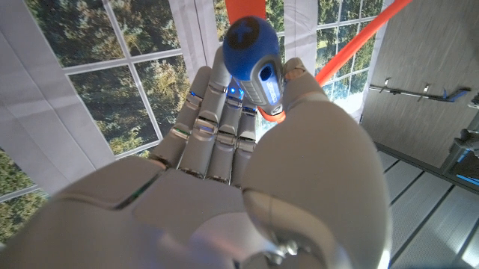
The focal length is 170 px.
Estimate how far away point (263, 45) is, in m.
0.083
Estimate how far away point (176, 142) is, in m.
0.106
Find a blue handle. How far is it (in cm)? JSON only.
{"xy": [252, 63], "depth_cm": 8.6}
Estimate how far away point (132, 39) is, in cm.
35.8
